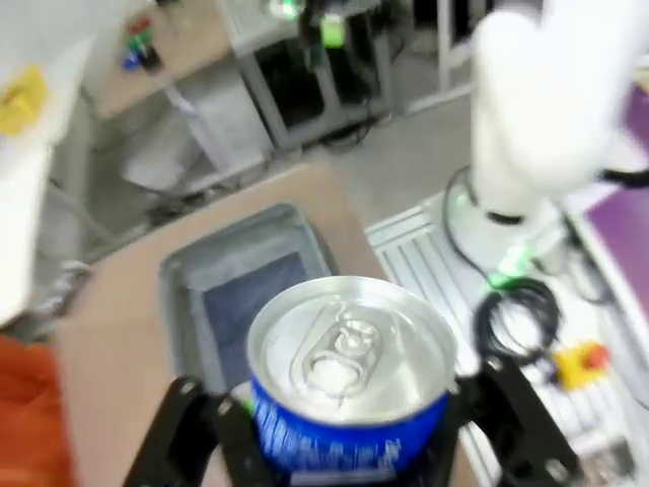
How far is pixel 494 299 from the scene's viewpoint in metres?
0.551

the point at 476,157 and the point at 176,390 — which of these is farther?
the point at 476,157

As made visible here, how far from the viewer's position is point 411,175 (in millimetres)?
1615

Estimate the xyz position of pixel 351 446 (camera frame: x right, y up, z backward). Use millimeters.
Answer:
(6, -45, -76)

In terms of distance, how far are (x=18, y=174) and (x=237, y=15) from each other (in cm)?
105.7

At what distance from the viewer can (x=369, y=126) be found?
70.47 inches

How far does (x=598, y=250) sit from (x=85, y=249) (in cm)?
228.1

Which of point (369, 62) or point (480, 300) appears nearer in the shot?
point (480, 300)

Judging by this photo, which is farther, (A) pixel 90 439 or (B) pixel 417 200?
(B) pixel 417 200

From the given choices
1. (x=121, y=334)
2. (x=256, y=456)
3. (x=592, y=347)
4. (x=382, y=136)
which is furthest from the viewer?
(x=382, y=136)

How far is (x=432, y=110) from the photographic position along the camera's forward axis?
1781 mm

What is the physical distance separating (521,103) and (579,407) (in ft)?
1.630

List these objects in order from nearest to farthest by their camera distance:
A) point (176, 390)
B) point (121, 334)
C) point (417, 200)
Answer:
point (176, 390) < point (121, 334) < point (417, 200)

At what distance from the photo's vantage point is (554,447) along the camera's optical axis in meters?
0.069

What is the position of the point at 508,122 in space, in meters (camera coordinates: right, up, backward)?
(0.177, 0.124, -0.312)

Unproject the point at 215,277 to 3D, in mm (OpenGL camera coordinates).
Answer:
(-166, -41, -535)

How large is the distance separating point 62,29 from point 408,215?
2948 mm

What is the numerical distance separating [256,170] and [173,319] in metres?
1.451

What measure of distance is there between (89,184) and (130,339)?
2.098 metres

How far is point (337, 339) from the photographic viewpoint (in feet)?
0.302

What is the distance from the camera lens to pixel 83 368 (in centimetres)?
52.0

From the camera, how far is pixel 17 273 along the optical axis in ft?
2.190

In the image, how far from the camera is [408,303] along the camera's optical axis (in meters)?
0.102
